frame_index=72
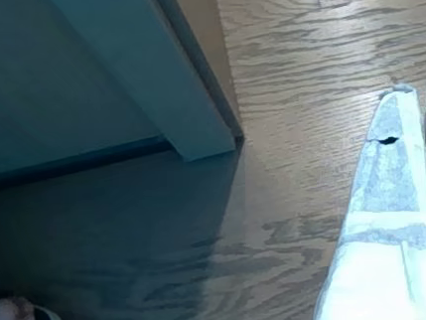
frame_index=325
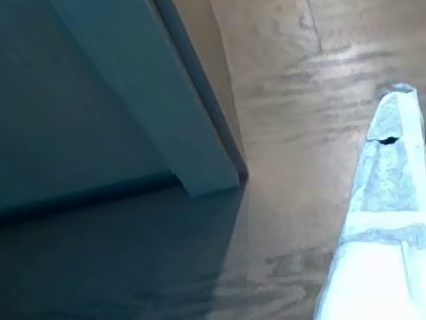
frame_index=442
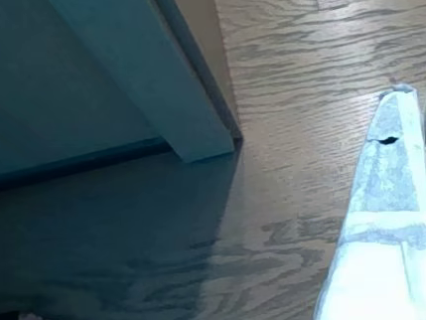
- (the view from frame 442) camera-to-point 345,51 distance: 80 cm
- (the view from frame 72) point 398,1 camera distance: 80 cm
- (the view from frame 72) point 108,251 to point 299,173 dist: 23 cm
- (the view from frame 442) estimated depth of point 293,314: 70 cm
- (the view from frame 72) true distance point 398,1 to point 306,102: 18 cm
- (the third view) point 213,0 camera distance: 86 cm
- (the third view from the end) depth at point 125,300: 75 cm
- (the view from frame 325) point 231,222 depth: 79 cm
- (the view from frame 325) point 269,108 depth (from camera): 85 cm
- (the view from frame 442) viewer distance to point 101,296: 76 cm
